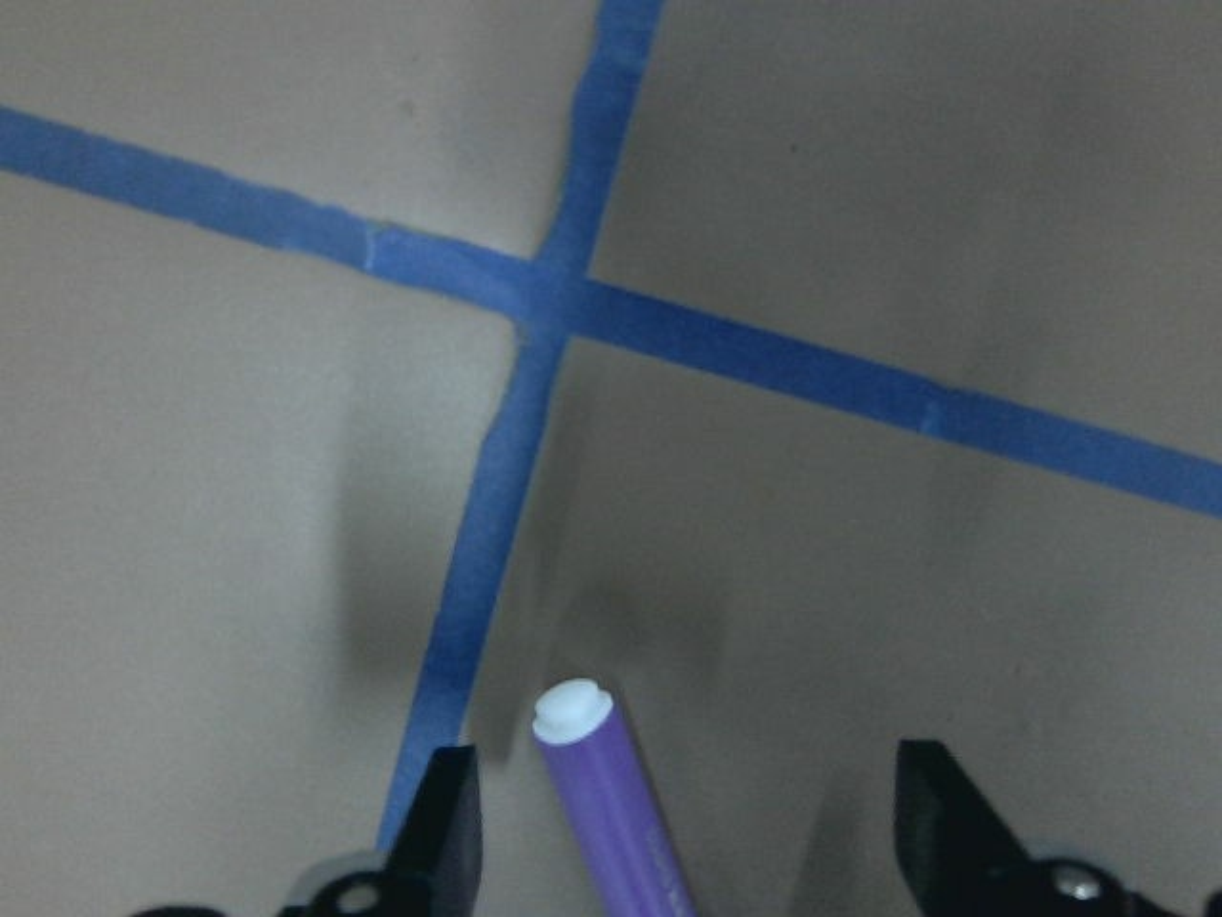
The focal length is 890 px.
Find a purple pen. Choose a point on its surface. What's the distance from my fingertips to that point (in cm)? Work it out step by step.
Where the fingertips would meet: at (684, 779), depth ≈ 16.0 cm
Purple pen: at (613, 810), depth ≈ 16.4 cm
Ahead = object depth - fingertip depth = 16.4 - 16.0 = 0.4 cm
Right of the fingertips ≈ -1.3 cm
Down from the fingertips ≈ 0.7 cm
Straight-line distance = √(ahead² + right² + down²) = √(0.4² + (-1.3)² + 0.7²) = 1.5 cm
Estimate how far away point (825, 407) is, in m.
0.161
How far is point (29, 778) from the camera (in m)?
0.167
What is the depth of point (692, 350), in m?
0.158
